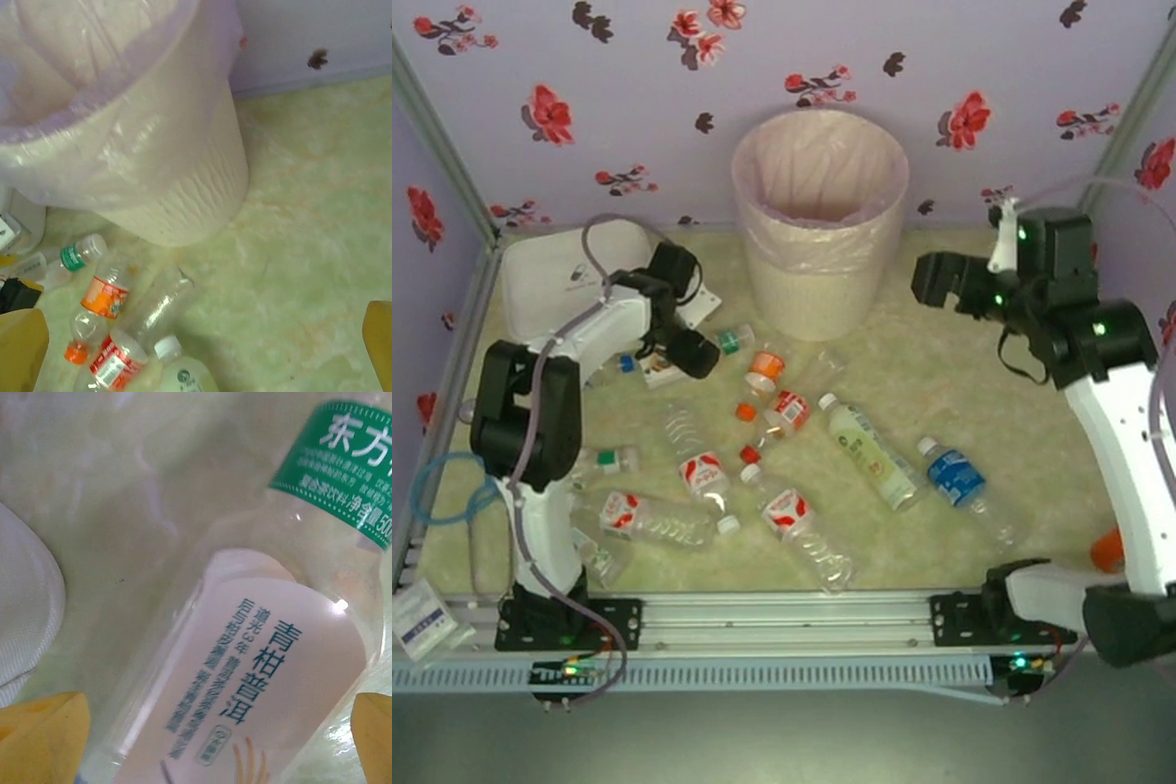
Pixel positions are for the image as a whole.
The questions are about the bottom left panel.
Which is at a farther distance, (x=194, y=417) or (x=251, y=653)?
(x=194, y=417)

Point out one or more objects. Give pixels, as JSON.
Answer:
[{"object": "green neck band", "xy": [358, 472]}]

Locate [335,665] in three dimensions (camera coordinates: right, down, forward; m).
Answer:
(0.034, 0.019, 0.076)

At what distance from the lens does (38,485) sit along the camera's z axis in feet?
0.487

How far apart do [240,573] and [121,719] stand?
118 mm

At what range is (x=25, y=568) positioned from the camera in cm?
14.0

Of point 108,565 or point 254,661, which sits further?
point 108,565

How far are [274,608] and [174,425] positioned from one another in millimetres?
97

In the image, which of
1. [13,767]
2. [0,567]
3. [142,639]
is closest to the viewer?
[13,767]

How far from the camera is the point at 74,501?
146 mm

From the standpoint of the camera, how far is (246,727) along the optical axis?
0.265 ft

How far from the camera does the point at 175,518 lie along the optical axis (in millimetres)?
139

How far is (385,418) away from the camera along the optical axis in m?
0.074

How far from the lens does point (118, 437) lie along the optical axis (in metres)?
0.138

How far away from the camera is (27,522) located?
0.152m

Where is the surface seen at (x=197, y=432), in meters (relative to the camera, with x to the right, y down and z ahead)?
(0.001, -0.064, 0.132)

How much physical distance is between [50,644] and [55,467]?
0.273 ft

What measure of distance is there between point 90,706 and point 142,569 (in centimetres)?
7.5
